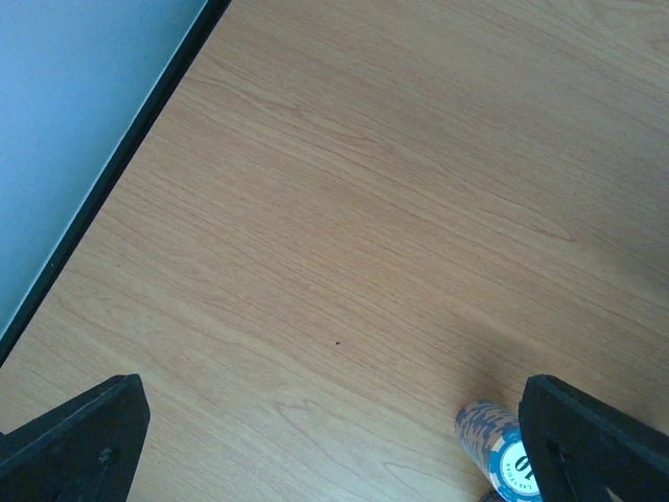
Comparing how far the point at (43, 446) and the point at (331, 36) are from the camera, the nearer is the point at (43, 446).
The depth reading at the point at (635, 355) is 279 mm.
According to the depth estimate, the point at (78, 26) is 283 mm from the camera.
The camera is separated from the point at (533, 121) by 304 mm.
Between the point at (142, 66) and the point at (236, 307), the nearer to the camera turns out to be the point at (236, 307).
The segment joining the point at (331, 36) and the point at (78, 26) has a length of 182 mm.
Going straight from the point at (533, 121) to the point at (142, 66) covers 324 mm.
